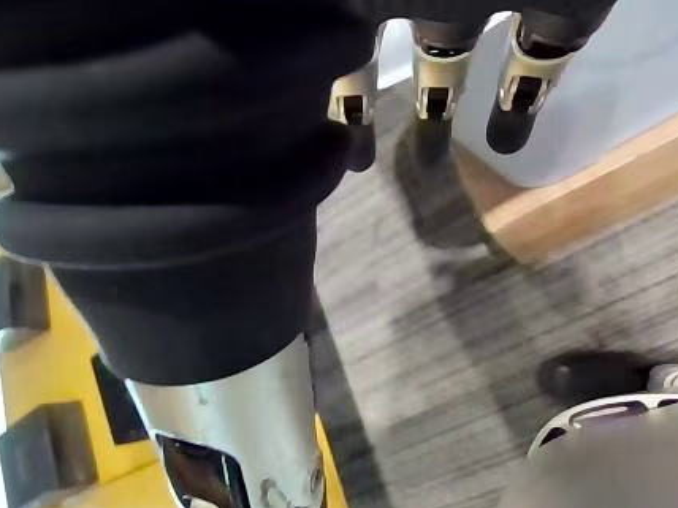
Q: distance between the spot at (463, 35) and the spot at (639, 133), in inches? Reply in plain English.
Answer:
A straight line from the spot at (463, 35) to the spot at (639, 133) would be 13.1 in long.
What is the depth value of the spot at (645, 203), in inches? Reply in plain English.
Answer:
The depth of the spot at (645, 203) is 20.3 in.
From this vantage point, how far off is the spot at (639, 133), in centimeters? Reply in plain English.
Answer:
The spot at (639, 133) sits 38.6 cm from the camera.
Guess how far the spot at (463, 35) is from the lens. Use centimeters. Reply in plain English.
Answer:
In camera coordinates, the spot at (463, 35) has a depth of 13.2 cm.
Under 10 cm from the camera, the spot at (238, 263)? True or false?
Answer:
True.
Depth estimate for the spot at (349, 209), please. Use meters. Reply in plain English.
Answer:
Relative to the camera, the spot at (349, 209) sits at a depth of 0.739 m.
